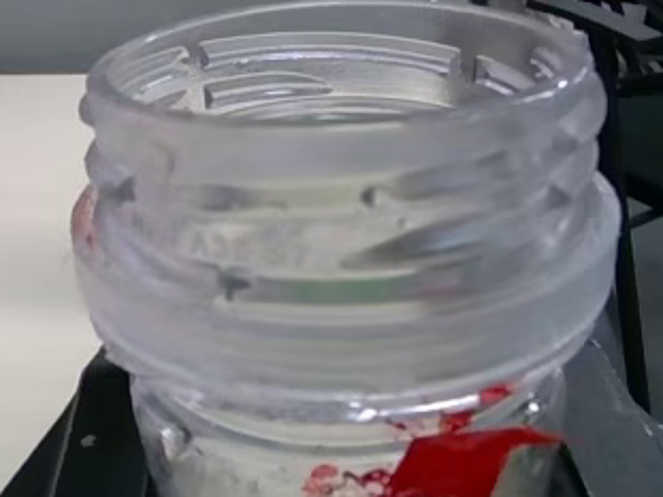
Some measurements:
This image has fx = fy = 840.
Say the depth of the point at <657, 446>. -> The depth is 6.8 centimeters.
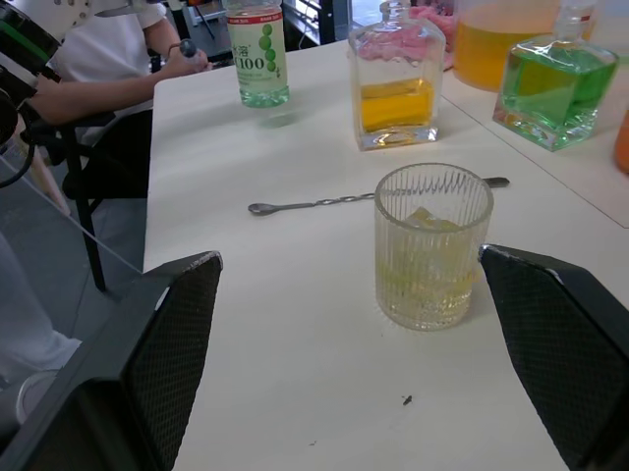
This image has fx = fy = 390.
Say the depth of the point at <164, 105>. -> The depth is 59.6 centimeters.
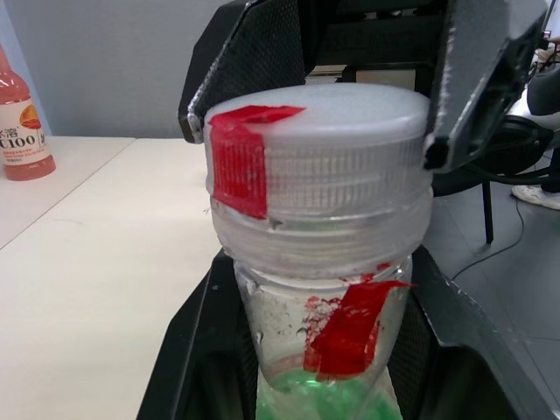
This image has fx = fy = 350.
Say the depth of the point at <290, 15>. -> The depth is 8.2 centimeters.
